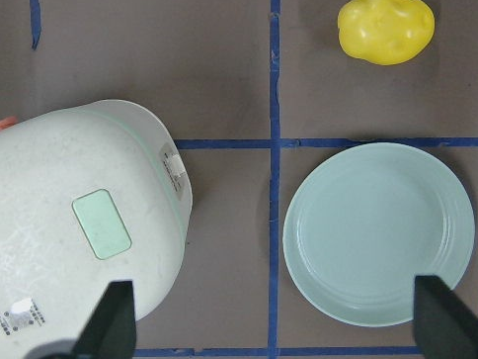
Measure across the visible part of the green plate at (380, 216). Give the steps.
Actual span ≈ 20.4 cm
Edge pixels: (299, 290), (455, 176)
Apparent span = √((455 − 299)² + (290 − 176)²) = 193 px
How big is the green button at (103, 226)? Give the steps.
Actual span ≈ 4.4 cm
Edge pixels: (88, 194), (116, 253)
Apparent span = √((116 − 88)² + (253 − 194)²) = 65 px
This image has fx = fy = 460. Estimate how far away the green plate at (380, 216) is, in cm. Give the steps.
Depth = focal length × actual span ÷ apparent span = 460 × 20.4 ÷ 193 = 48.6 cm
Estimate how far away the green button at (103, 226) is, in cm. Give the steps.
Depth = focal length × actual span ÷ apparent span = 460 × 4.4 ÷ 65 = 31.1 cm
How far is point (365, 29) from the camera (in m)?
0.43
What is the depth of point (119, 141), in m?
0.31
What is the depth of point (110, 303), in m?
0.13
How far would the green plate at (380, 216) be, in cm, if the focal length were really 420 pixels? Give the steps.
Depth = focal length × actual span ÷ apparent span = 420 × 20.4 ÷ 193 = 44.4 cm
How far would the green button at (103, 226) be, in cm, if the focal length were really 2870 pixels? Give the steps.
Depth = focal length × actual span ÷ apparent span = 2870 × 4.4 ÷ 65 = 194.3 cm
